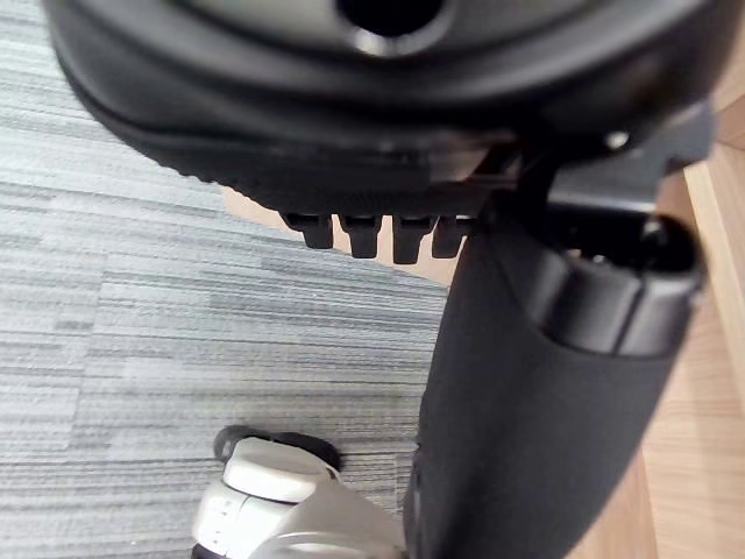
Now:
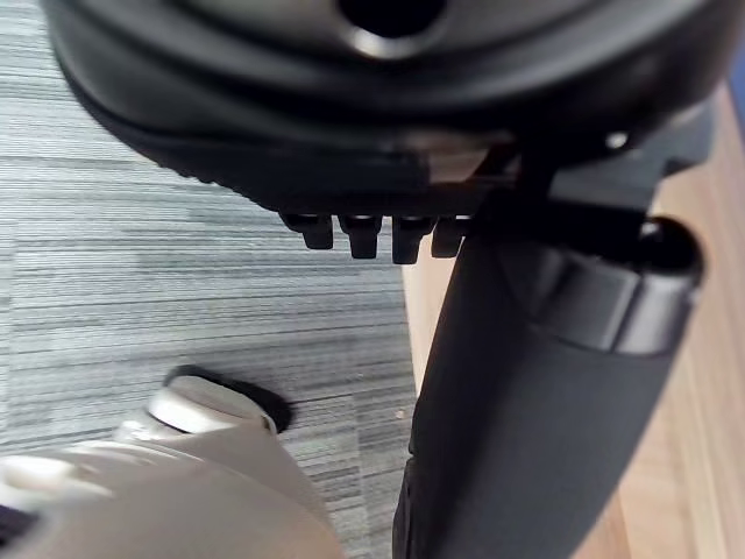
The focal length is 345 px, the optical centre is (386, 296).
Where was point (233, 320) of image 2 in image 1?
[289, 365]
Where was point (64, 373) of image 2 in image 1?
[129, 402]
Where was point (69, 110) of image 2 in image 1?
hidden
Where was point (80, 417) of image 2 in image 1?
[138, 446]
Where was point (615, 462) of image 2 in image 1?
on the gripper
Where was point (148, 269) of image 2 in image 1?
[219, 310]
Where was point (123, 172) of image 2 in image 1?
[207, 219]
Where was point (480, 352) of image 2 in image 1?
on the gripper
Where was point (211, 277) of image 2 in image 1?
[274, 322]
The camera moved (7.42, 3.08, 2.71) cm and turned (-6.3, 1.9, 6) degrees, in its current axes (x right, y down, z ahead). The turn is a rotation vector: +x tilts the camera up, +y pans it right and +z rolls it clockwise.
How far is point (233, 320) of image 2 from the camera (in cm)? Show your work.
In image 1: (289, 365)
Lens distortion: small
With the camera's turn undone = (289, 365) rotated by (6.3, -1.9, -6) degrees = (284, 337)
Disparity in x = 284 - 233 = 51 px
Pixels from centre = 284 - 386 = -102 px
Depth = (focal length · move right - pixels from centre · move ahead) / disparity = (345 · 7.42 - (-102) · 2.71) / 51 = (2559.9 - (-276.42)) / 51 = 2836.32 / 51 = 55.6 cm
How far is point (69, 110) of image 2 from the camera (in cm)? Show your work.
In image 1: hidden, so can't triangulate
Depth by eye ≈ 54.6 cm
